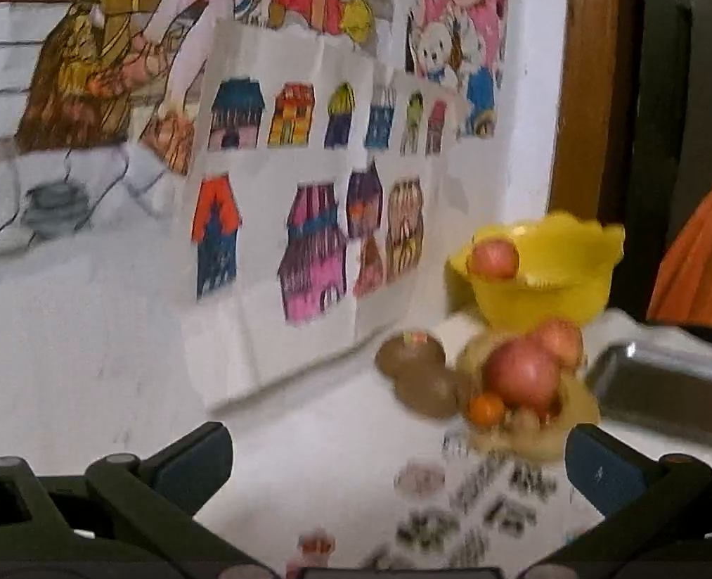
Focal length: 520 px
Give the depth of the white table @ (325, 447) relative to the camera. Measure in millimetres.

Approx. 387 mm

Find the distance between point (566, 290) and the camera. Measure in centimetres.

Approx. 52.8 cm

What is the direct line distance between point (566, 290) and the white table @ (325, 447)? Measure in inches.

Approx. 12.3 in

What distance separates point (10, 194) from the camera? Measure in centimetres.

Approx. 21.6 cm

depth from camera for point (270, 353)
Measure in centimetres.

Approx. 39.7 cm

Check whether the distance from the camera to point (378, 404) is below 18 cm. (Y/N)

N

